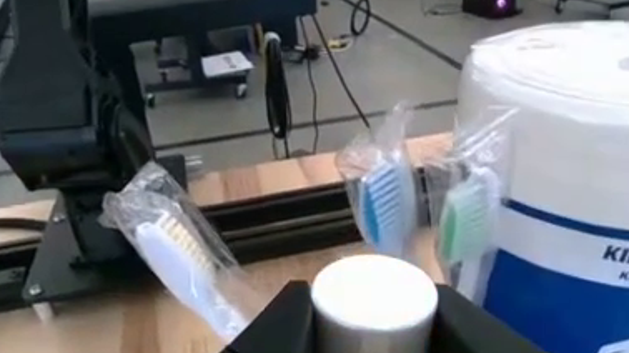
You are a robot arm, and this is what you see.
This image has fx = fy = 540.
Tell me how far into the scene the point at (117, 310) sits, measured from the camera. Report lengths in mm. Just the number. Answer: 408
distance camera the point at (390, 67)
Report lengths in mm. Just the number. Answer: 3614
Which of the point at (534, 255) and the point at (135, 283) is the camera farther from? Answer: point at (135, 283)
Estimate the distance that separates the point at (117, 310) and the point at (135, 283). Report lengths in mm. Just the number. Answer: 24
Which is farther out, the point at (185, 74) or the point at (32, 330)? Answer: point at (185, 74)
